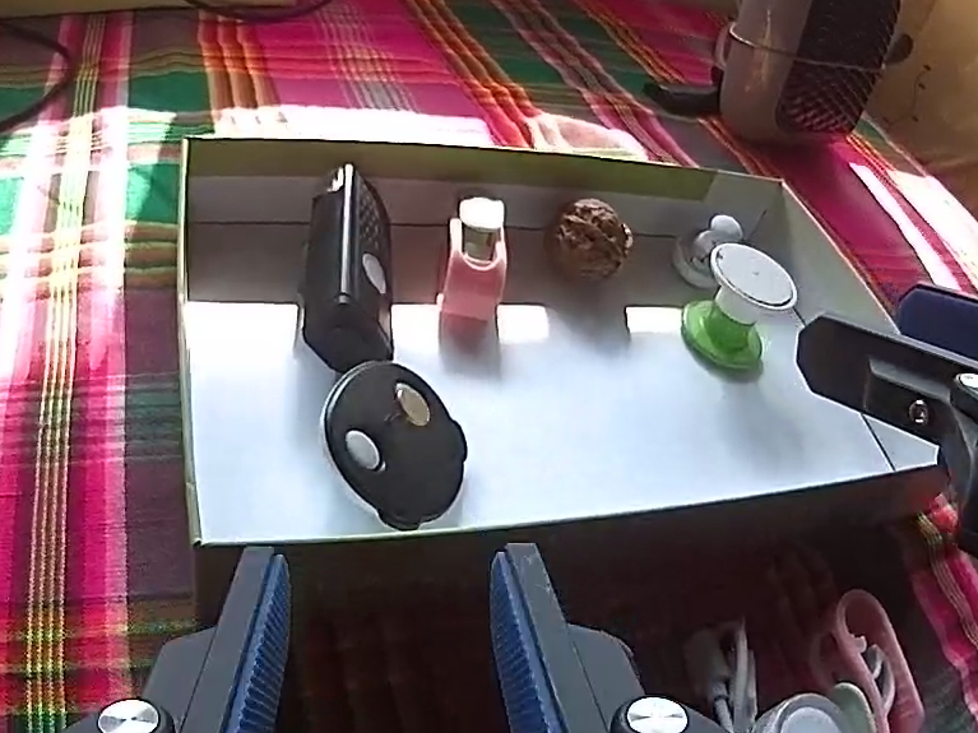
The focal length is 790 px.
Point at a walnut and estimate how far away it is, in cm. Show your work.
Pixel: (593, 237)
Endpoints: (560, 209), (616, 272)
Apparent size = √((616 - 560)² + (272 - 209)²) = 84 px
True size ≈ 2.9 cm
Depth = focal length × true size / apparent size = 790 × 2.9 / 84 = 27.3 cm
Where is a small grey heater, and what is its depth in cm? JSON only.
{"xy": [806, 40], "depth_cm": 34.4}
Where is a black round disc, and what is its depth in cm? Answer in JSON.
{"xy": [392, 448], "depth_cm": 18.9}
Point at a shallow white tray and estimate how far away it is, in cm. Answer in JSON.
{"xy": [640, 518], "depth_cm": 16.8}
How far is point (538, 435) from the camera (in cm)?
22.5
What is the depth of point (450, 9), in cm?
45.3
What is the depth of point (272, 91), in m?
0.334
